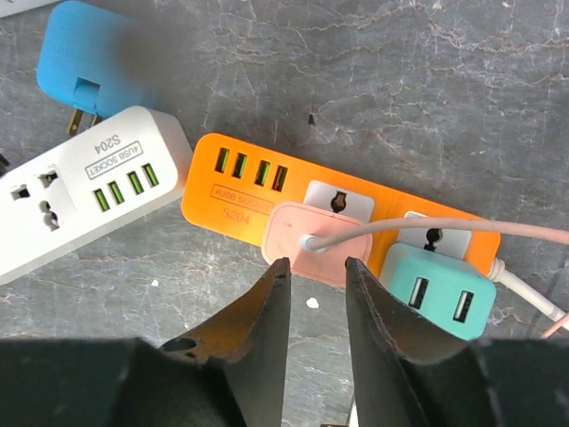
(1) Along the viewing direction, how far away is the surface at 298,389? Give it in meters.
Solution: It's 0.245 m away.
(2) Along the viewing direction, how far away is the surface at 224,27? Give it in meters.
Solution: It's 0.237 m away.
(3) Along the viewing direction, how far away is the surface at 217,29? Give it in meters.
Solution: It's 0.238 m away.
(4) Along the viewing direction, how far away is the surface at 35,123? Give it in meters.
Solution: It's 0.265 m away.
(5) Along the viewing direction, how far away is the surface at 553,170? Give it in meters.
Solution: It's 0.207 m away.
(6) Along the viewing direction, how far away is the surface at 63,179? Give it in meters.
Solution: It's 0.230 m away.
